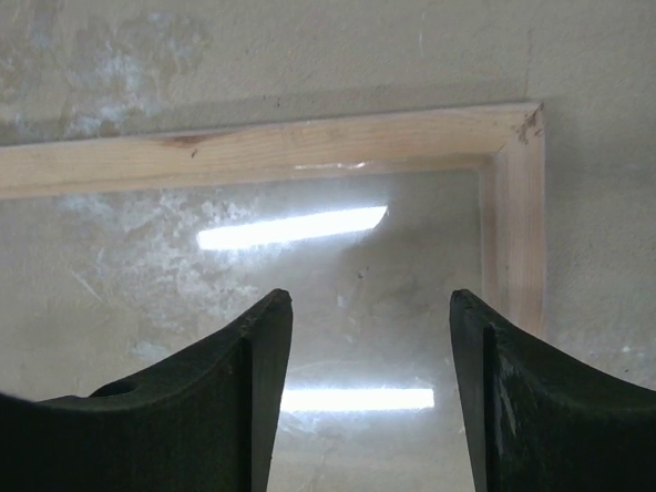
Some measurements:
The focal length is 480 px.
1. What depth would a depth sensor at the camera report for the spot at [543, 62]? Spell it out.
Sixteen centimetres.
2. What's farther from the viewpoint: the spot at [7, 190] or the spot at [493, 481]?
The spot at [7, 190].
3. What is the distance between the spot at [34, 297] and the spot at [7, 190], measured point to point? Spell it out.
Five centimetres.
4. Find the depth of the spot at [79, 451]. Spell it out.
Five centimetres.
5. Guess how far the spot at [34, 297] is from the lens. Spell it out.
Twenty-three centimetres.
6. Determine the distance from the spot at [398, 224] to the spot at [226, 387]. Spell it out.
Eleven centimetres.
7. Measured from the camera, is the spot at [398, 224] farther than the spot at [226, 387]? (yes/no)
Yes.
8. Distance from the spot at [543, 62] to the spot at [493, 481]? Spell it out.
Fourteen centimetres.
